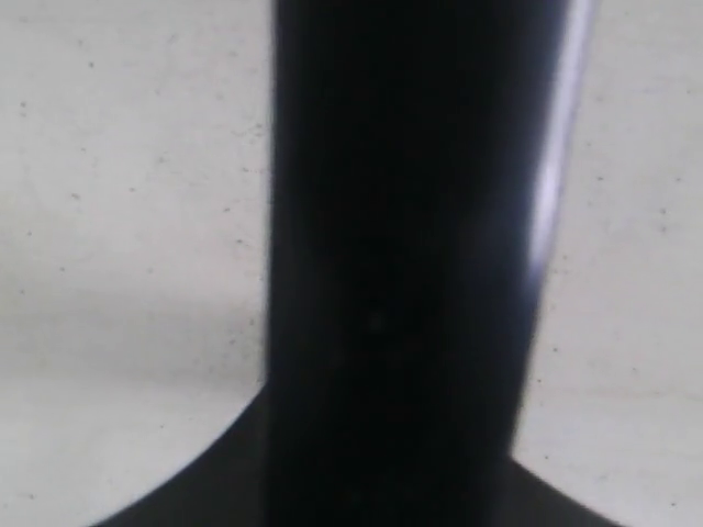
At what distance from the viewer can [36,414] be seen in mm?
145

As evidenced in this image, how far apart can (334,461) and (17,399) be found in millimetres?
111

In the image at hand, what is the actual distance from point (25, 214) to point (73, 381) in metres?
0.046

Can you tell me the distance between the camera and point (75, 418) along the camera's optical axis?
0.144 metres

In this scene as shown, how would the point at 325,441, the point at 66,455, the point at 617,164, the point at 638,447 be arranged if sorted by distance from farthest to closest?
1. the point at 66,455
2. the point at 638,447
3. the point at 617,164
4. the point at 325,441

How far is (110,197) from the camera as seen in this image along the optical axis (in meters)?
0.116

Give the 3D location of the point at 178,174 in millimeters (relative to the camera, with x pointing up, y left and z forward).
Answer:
(14, 35, 112)

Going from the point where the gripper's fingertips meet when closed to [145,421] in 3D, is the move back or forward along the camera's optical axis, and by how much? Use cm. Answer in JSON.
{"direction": "forward", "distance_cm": 2.2}

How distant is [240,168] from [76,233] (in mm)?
42

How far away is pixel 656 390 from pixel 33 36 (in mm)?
148

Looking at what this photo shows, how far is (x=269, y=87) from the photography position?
0.336 feet

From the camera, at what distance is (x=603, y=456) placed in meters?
0.130

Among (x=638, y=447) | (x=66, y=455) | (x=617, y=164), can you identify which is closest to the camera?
(x=617, y=164)

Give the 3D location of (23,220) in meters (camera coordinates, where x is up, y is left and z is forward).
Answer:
(0.005, 0.072, 0.121)

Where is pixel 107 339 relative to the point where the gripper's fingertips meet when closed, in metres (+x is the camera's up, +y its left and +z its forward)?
(0.008, 0.058, 0.012)

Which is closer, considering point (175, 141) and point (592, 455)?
point (175, 141)

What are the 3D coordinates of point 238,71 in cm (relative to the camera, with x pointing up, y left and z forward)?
(3.2, 2.1, 10.2)

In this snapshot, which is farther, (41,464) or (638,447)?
(41,464)

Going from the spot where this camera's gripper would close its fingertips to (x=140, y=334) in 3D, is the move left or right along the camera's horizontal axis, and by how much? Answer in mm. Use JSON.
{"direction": "left", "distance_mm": 50}

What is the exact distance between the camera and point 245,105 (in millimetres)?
105

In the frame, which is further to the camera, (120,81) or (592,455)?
(592,455)

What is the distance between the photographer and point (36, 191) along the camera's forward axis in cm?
11.8

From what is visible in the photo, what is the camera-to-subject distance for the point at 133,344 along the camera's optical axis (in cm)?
13.2

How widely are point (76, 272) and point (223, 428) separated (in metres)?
0.053

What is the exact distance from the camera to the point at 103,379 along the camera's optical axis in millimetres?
138

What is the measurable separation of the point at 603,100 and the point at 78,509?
172mm

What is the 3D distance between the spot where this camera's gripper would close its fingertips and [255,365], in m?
0.025
